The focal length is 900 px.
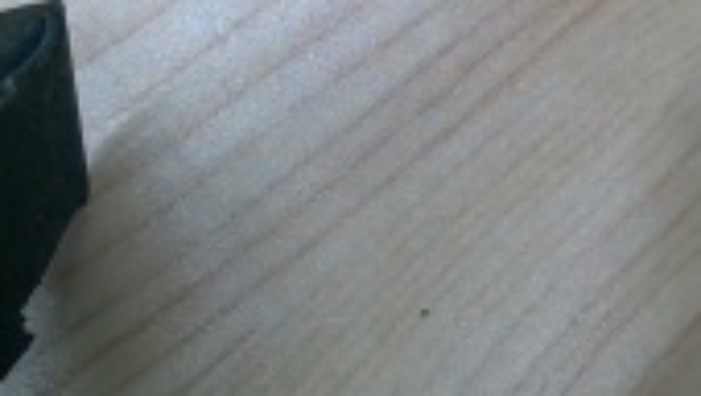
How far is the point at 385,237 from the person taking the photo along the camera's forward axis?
0.100m

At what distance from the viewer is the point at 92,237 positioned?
3.96 inches

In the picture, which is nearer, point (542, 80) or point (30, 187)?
point (30, 187)

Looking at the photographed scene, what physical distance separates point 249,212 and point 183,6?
2.8 centimetres

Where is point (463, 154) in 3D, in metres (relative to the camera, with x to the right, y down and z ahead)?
(0.013, -0.005, 0.103)

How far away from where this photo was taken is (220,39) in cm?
10.7

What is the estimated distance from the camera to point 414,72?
0.105 meters

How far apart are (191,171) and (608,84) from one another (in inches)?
1.95

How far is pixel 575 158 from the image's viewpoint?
10.2cm

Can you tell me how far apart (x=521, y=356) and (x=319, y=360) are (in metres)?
0.021

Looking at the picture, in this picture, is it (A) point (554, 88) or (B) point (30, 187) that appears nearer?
(B) point (30, 187)

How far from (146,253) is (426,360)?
32 mm

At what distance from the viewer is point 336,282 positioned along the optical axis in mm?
99

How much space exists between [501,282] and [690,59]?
0.036 metres

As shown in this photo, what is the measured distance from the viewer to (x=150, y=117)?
0.104 meters

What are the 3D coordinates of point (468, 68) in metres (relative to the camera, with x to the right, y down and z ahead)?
(0.014, -0.016, 0.105)

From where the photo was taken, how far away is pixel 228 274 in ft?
0.325

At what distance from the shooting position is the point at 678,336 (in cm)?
9.6

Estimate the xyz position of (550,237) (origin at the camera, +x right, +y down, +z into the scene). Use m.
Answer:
(0.022, 0.004, 0.100)
